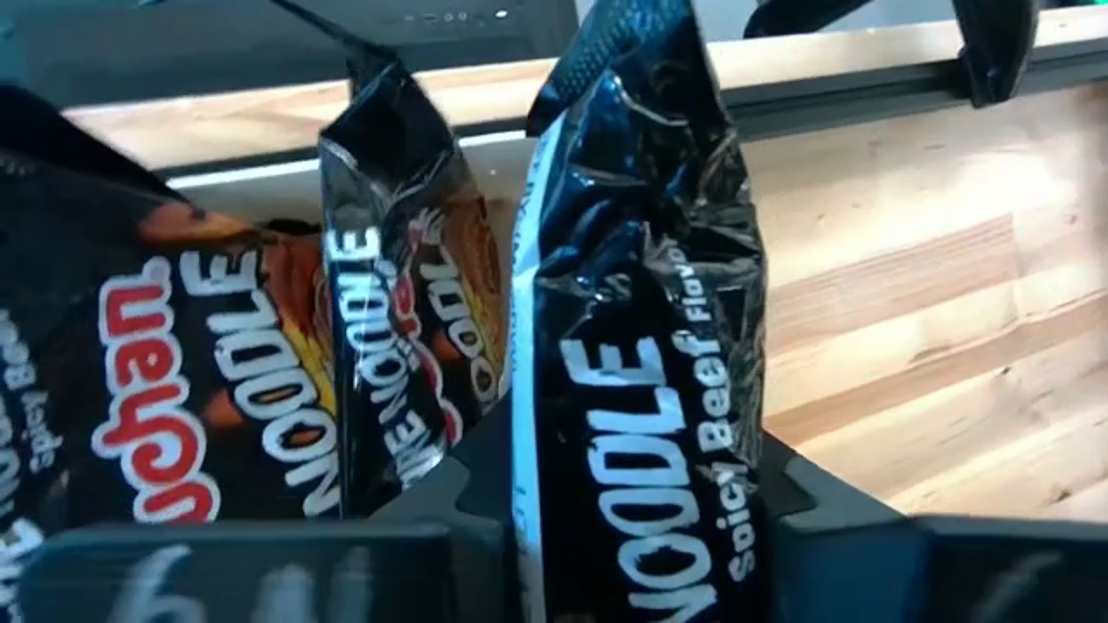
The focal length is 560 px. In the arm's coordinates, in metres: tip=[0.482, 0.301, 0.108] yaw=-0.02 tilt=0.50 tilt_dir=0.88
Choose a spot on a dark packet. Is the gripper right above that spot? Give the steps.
Dark packet: at (641, 346)
Spot straight below the gripper: (492, 375)
Gap right in the picture ≈ -0.016 m, after correcting for the viewing angle (in raw pixels, the point is right of the landing spot)
Gap up in the picture ≈ 0.014 m
Picture right, in the arm's axes = (cos(yaw), sin(yaw)) = (cos(-0.02), sin(-0.02)) = (1.000, -0.020)
Picture up, in the arm's axes = (-sin(yaw), cos(yaw)) = (0.020, 1.000)
Move = gap right × picture right + gap up × picture up = -0.016 × (1.000, -0.020) + 0.014 × (0.020, 1.000) = (-0.016, 0.014) m
Target = tip + move = (0.482, 0.301) + (-0.016, 0.014) = (0.466, 0.315) m
Distance to move = √((-0.016)² + 0.014²) = 0.021 m
Lined up (within 0.02 m)? 0.021 ≥ 0.02, so no
